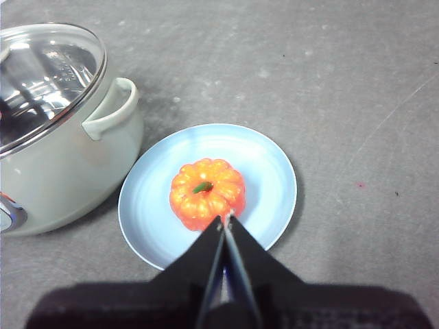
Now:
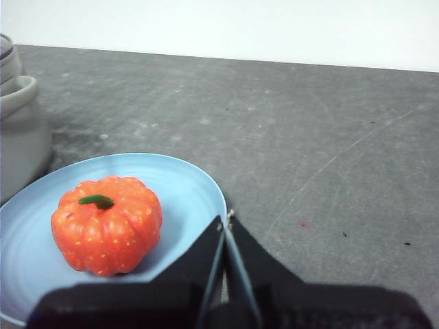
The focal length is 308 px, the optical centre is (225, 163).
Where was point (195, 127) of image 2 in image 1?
[255, 82]
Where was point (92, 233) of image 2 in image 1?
[202, 210]
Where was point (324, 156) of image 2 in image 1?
[383, 110]
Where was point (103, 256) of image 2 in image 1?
hidden
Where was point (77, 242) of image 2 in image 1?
[193, 217]
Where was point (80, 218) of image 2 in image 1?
[192, 199]
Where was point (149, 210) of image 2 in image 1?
[238, 189]
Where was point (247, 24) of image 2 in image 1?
out of view
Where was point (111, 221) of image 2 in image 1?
[214, 201]
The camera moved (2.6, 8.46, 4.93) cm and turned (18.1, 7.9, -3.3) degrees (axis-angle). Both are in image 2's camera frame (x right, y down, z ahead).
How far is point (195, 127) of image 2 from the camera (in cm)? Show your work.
Match in image 1: (255, 82)
Lens distortion: small
Corrected for the turn = (255, 82) rotated by (-18.1, -7.9, 3.3) degrees = (214, 182)
Disparity in y = 182 - 127 = 55 px
Pixels from centre = 182 - 163 = 19 px
Depth = (focal length * move down - pixels from centre * move ahead) / disparity = (308 * 8.46 - 19 * 4.93) / 55 = (2605.68 - 93.67) / 55 = 2512.01 / 55 = 45.7 cm
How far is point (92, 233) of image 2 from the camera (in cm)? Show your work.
Match in image 1: (202, 210)
Lens distortion: small
Corrected for the turn = (202, 210) rotated by (-18.1, -7.9, 3.3) degrees = (147, 318)
Disparity in y = 318 - 233 = 85 px
Pixels from centre = 318 - 163 = 155 px
Depth = (focal length * move down - pixels from centre * move ahead) / disparity = (308 * 8.46 - 155 * 4.93) / 85 = (2605.68 - 764.15) / 85 = 1841.53 / 85 = 21.7 cm
